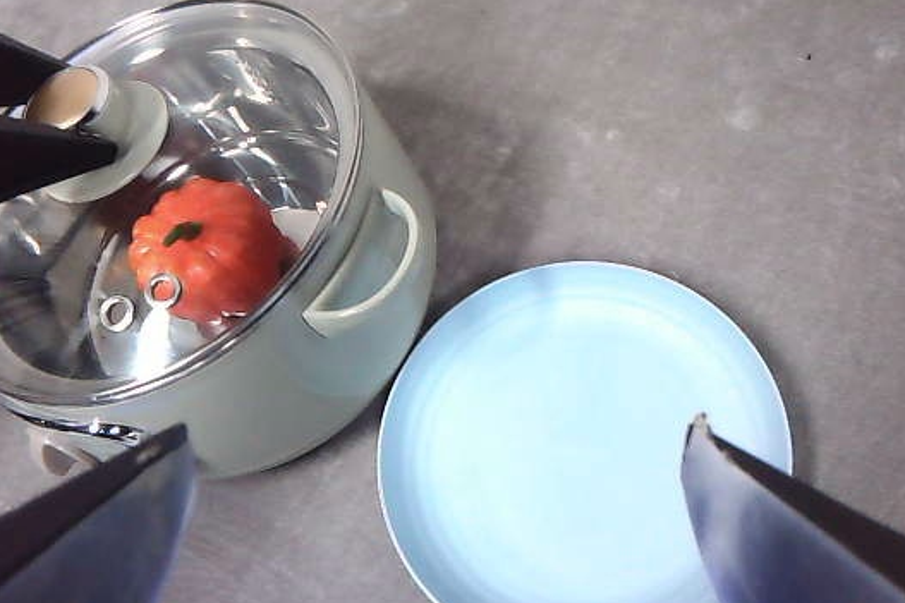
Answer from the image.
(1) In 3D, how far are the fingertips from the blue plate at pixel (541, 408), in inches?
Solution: 11.2in
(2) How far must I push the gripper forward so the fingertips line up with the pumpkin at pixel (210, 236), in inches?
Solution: 10.6in
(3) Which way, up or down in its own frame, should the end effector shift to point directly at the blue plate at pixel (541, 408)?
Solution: Down
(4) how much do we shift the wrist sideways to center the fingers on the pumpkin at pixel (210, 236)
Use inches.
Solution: Left 4.6in
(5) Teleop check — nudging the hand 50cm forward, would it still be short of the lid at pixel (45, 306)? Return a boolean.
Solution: False
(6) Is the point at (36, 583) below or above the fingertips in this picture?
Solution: Below
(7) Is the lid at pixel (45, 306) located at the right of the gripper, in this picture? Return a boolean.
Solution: False
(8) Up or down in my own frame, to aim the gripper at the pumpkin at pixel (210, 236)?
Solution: Down
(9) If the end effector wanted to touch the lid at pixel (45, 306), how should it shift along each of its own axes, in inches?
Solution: Left 8.5in, then down 3.5in, then forward 11.0in
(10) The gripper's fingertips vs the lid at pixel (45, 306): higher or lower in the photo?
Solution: Lower
